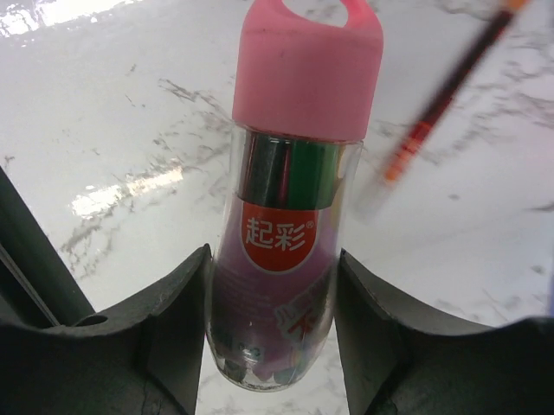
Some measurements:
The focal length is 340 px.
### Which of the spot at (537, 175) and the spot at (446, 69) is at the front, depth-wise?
spot at (446, 69)

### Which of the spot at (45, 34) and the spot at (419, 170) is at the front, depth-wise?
spot at (45, 34)

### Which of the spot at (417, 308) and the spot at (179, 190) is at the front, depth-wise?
spot at (417, 308)

